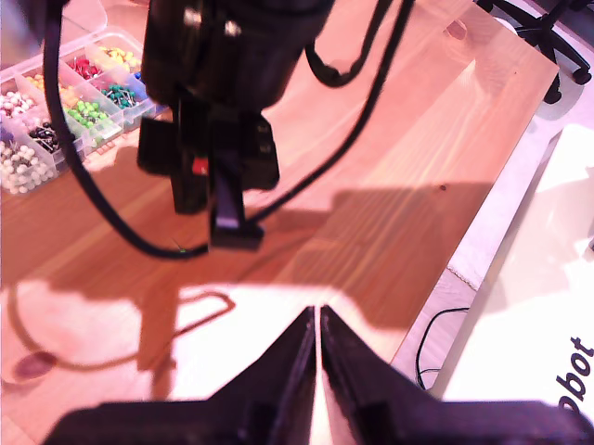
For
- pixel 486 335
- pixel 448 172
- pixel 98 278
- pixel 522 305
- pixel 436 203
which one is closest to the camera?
pixel 98 278

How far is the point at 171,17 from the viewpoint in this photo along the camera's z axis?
14.0 cm

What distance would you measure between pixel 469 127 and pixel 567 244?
133 mm

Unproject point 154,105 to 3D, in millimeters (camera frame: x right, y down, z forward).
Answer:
(-96, -79, 273)

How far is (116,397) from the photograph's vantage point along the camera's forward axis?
0.651 feet

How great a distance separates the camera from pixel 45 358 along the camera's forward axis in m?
0.196

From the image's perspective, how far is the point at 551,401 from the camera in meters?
0.263

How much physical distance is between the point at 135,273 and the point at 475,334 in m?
0.216

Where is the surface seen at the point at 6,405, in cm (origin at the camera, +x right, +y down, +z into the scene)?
(-13.0, 7.8, 18.3)

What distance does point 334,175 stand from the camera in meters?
0.311

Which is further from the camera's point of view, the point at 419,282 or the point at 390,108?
the point at 390,108

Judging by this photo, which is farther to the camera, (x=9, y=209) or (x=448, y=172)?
(x=448, y=172)

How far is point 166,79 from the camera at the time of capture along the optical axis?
158mm

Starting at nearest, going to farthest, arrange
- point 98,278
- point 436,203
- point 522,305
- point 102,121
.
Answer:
point 98,278, point 102,121, point 522,305, point 436,203

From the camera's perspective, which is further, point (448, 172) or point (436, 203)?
point (448, 172)

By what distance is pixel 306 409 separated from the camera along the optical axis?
10.5 centimetres

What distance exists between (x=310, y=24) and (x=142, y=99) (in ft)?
0.542

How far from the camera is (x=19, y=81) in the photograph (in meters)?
0.247

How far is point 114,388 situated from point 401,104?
1.030ft

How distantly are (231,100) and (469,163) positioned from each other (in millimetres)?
268

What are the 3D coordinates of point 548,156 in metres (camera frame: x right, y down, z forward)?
(0.244, -0.071, 0.420)

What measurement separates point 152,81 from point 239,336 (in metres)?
0.137

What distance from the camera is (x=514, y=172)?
1652 mm
